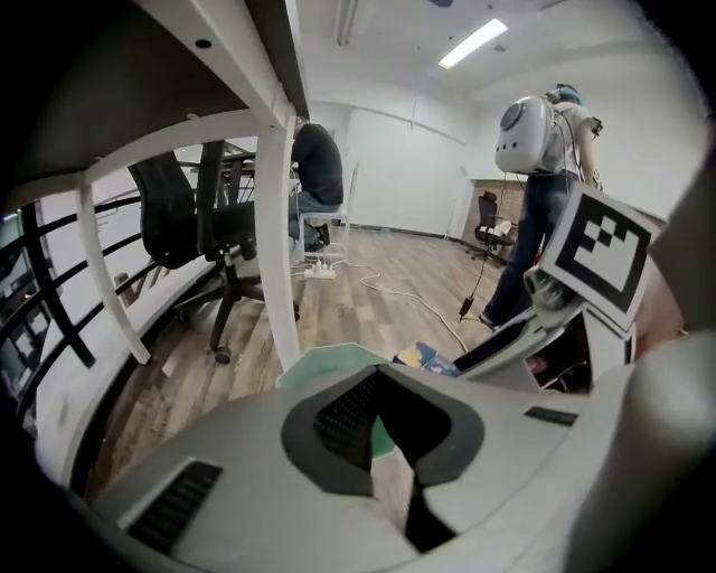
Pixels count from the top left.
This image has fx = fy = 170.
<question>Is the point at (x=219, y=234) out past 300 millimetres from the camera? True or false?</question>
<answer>true</answer>
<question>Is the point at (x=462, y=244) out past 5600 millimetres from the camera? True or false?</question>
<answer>false</answer>
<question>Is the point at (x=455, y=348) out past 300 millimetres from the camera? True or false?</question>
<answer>true</answer>
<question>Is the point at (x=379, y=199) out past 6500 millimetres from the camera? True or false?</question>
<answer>false</answer>
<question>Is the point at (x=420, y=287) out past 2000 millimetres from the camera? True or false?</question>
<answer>false</answer>
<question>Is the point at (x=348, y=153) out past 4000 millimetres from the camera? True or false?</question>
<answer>false</answer>
